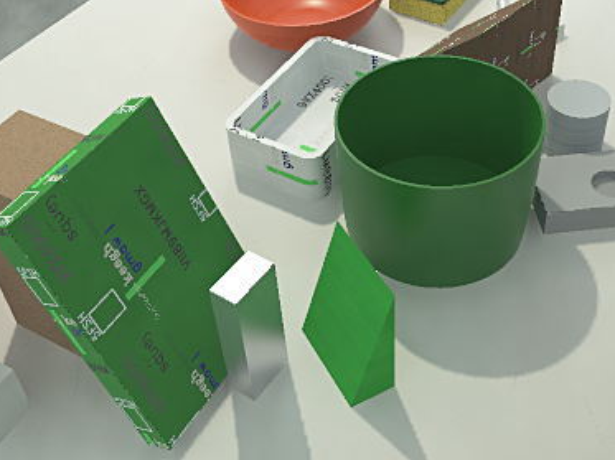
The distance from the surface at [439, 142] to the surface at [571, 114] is 12 centimetres.
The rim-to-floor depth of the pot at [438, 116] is 11 centimetres.
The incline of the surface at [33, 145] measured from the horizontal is 0°.
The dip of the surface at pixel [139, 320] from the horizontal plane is 65°.
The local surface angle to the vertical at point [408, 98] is 2°.
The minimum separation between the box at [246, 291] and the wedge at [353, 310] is 2 centimetres.
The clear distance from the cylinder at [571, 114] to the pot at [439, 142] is 5 centimetres.
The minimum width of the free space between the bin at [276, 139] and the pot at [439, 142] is 2 centimetres.
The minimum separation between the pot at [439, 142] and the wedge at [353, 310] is 4 centimetres.
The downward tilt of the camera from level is 46°.
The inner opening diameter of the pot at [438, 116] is 16 centimetres.
